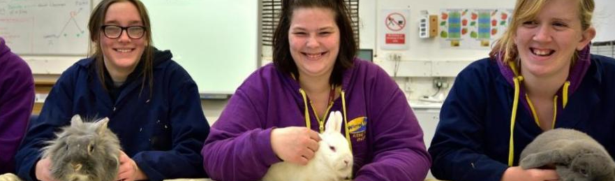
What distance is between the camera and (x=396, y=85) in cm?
160

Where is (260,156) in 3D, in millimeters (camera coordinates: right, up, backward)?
(-124, -171, -1252)

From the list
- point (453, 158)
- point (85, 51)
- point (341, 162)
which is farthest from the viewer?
point (85, 51)

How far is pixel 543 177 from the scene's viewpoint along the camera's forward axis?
1.33 metres

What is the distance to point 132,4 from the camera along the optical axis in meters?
1.61

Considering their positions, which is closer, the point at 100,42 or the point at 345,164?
the point at 345,164

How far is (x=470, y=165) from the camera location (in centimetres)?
151

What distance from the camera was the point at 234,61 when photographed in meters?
4.93

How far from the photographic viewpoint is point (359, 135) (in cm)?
152

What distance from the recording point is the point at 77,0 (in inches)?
192

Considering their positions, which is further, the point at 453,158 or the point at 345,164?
the point at 453,158

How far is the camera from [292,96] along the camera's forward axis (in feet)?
5.02

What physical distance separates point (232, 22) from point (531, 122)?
369cm

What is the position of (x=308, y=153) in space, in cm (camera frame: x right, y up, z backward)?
(0, -16, -127)

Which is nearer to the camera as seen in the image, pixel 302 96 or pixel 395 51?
pixel 302 96

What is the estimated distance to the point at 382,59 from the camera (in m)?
5.08

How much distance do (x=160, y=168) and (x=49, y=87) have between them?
373 cm

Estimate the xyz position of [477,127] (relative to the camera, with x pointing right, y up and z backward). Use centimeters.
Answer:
(53, -12, -161)

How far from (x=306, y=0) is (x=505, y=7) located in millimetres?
4223

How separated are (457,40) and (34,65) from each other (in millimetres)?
4446

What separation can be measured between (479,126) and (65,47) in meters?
4.58

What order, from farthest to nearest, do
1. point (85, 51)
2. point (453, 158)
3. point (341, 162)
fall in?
point (85, 51)
point (453, 158)
point (341, 162)

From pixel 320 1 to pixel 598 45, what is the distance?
11.3 feet
